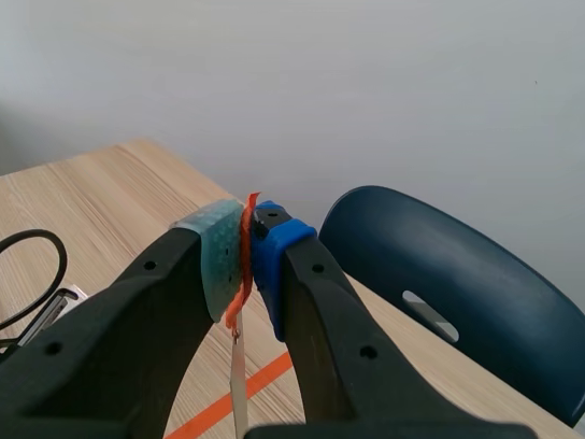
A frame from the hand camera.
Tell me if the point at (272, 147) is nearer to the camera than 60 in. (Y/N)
Y

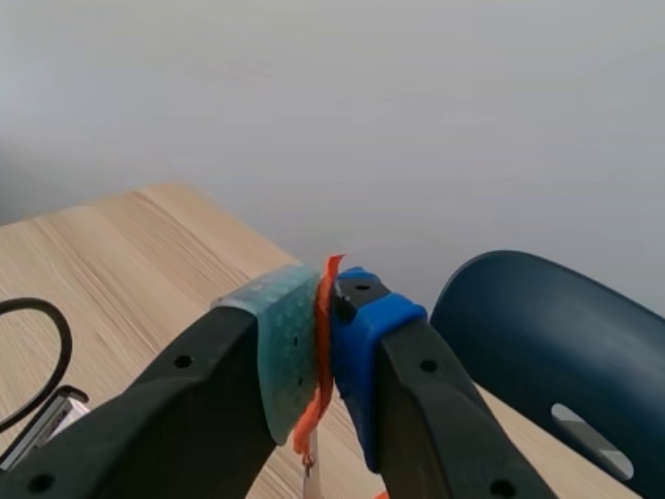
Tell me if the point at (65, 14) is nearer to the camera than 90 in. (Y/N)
Y

